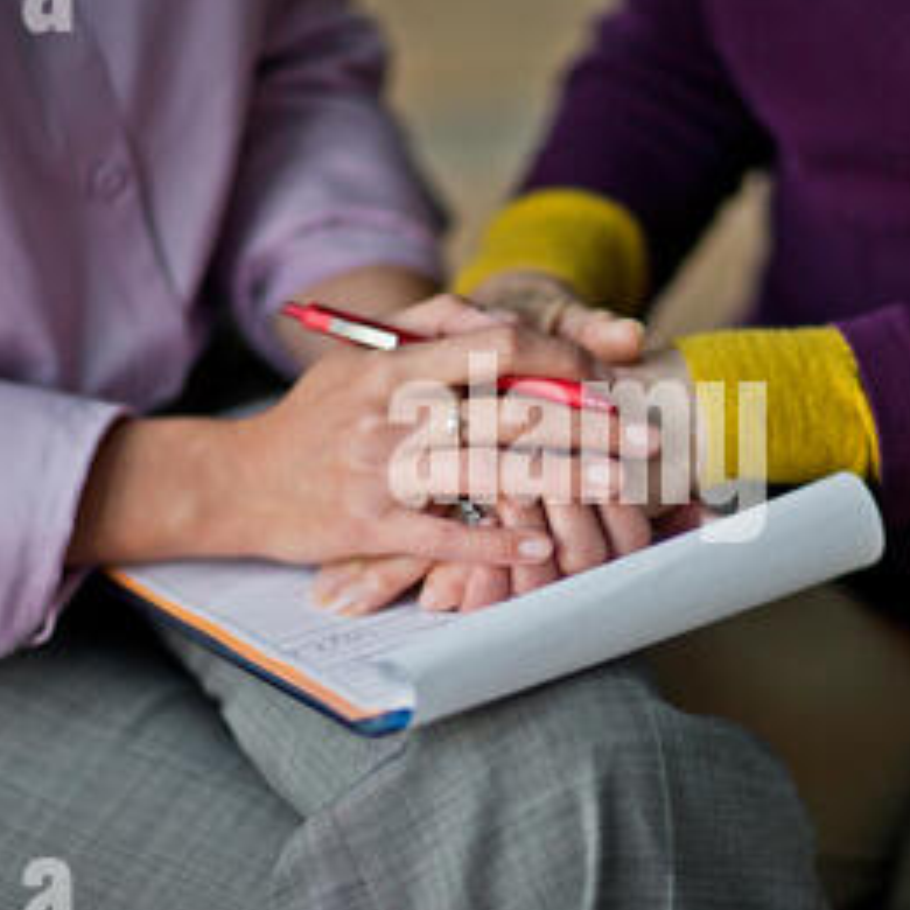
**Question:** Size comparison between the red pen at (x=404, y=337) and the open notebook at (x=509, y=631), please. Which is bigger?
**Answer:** The open notebook

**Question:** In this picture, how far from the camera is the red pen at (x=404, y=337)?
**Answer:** Roughly 1012 millimeters

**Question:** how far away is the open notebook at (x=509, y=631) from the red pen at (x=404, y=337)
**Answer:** Roughly 188 millimeters

